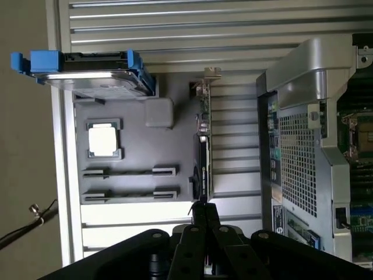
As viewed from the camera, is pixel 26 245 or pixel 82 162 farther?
pixel 26 245

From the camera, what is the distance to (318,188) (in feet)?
0.753

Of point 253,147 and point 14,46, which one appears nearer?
point 253,147

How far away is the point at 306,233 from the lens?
0.851 feet

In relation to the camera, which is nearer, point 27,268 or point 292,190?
point 292,190

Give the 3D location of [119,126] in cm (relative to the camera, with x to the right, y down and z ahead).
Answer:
(-10.4, -2.4, 35.5)

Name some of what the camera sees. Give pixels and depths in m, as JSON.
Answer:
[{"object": "dark strip", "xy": [129, 172], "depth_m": 0.367}, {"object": "tall green card", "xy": [204, 146], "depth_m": 0.294}]

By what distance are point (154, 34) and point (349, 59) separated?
0.279 metres

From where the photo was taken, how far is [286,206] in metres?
0.307

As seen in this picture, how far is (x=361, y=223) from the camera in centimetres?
36.2

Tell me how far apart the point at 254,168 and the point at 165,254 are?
303 millimetres

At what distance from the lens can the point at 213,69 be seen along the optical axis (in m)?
0.248

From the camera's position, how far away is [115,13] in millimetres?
373

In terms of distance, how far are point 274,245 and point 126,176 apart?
11.94 inches

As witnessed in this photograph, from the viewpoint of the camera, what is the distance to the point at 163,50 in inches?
14.68

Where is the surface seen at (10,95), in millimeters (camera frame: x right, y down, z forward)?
(-940, -252, 1211)

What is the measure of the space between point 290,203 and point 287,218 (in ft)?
0.232

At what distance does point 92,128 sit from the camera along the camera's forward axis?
1.157 feet
